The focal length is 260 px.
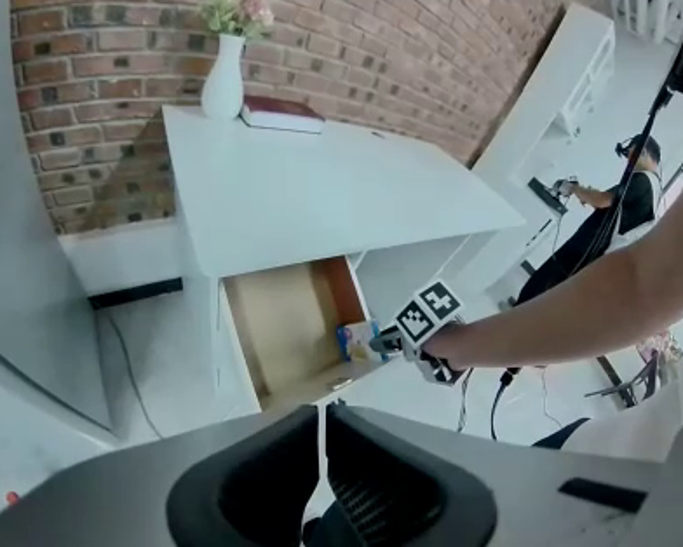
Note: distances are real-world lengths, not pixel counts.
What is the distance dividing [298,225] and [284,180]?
146mm

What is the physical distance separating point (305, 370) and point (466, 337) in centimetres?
38.0

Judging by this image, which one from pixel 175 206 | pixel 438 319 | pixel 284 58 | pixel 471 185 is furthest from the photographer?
pixel 471 185

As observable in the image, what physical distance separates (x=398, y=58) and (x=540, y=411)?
2.36 meters

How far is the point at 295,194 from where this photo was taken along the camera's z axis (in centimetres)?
48.7

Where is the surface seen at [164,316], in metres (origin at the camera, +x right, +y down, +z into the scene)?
(-0.763, 0.184, 0.991)

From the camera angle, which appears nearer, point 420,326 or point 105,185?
point 420,326

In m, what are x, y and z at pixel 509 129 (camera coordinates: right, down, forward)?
(1.207, -1.025, 1.590)

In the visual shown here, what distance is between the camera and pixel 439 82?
1.12m

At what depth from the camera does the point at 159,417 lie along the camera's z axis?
0.74 m

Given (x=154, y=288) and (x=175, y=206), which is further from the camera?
(x=154, y=288)

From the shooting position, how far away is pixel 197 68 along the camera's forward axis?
22.37 inches

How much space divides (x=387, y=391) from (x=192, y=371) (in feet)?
2.84

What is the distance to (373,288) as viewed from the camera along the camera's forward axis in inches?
55.51

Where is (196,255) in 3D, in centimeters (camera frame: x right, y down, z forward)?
(-18.1, -2.4, 30.0)

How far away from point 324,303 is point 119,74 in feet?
2.70

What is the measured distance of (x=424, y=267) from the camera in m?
1.14

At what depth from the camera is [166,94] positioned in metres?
0.57

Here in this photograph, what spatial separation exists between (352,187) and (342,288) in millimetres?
243

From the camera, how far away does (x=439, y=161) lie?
46.33 inches

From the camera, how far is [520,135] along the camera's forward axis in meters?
1.55

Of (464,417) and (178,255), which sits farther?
(464,417)

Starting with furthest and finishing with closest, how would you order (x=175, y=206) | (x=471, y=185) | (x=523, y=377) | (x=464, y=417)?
(x=523, y=377), (x=464, y=417), (x=471, y=185), (x=175, y=206)
